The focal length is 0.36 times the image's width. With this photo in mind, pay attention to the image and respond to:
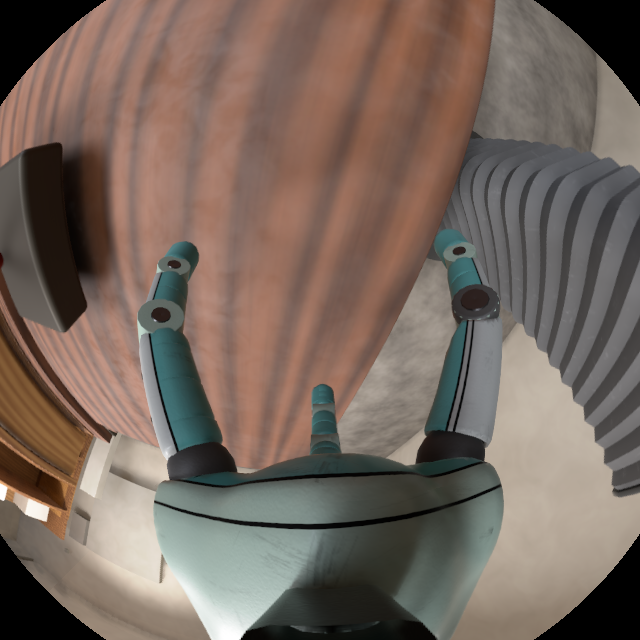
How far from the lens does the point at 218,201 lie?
14.8cm

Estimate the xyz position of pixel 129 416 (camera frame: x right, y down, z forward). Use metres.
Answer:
(-0.441, 0.224, 0.376)

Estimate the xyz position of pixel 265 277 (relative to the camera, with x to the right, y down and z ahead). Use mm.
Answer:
(-46, -36, 192)

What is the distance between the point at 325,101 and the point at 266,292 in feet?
0.534

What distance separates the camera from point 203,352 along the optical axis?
0.245 meters

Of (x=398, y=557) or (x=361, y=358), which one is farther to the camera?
(x=361, y=358)

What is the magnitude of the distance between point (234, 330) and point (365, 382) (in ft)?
5.177

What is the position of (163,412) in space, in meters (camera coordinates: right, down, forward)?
(-0.039, 0.023, 0.046)

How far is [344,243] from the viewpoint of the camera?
17.6cm

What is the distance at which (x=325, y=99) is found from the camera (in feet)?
0.348

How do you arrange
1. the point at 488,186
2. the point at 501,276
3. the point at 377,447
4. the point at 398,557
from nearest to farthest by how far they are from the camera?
1. the point at 398,557
2. the point at 488,186
3. the point at 501,276
4. the point at 377,447

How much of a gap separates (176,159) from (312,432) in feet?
0.727

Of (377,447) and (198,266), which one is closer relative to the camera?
(198,266)

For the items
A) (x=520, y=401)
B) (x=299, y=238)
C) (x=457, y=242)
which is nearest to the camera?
(x=457, y=242)

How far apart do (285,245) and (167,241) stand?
10.6cm

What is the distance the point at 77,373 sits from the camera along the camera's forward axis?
28.6cm

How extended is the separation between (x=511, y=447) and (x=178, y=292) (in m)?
2.106

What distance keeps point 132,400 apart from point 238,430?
224 mm

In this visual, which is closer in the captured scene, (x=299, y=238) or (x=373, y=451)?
(x=299, y=238)

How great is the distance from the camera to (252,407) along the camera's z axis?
0.320 m

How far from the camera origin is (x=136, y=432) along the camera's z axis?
0.438 m

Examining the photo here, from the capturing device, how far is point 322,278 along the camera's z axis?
0.639 feet

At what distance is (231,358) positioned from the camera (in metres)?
0.252
